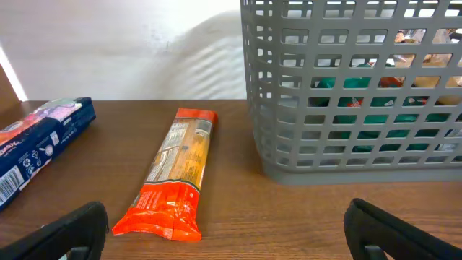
end effector lateral offset to the orange packet = 7.7 cm left.
remaining TCP advance to the orange packet = 12.7 cm.
